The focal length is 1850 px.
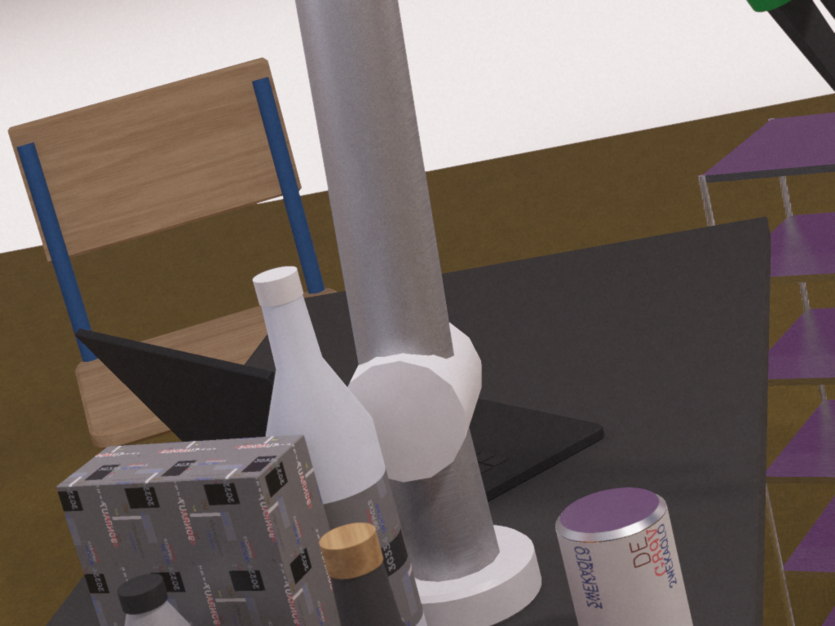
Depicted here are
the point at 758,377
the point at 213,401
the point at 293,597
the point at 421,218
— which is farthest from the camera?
the point at 758,377

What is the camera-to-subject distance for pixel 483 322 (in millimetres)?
2022

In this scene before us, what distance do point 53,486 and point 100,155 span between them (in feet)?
3.78

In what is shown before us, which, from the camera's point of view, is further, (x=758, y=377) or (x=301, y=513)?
(x=758, y=377)

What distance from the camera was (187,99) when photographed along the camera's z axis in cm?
290.4

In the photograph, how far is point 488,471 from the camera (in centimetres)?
158.0

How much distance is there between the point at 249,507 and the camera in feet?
3.81

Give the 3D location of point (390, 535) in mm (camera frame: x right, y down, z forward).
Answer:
(-19, 151, 1251)

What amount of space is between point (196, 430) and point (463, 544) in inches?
16.22

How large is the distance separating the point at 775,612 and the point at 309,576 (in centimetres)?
153.8

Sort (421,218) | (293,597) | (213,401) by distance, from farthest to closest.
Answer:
1. (213,401)
2. (421,218)
3. (293,597)

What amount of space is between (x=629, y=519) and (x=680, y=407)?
0.48 m

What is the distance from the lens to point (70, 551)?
3464mm

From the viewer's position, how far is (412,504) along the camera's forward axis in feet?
4.35

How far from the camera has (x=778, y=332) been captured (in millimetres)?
3671

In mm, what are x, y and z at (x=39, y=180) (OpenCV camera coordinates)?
(-586, -206, 2867)

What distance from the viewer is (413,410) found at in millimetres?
1285

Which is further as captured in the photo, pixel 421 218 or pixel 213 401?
pixel 213 401

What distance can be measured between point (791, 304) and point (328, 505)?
272.1 centimetres

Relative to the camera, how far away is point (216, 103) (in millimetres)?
2917

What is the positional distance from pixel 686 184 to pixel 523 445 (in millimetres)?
3388

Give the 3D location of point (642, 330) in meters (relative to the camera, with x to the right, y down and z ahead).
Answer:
(0.228, 0.018, 1.870)
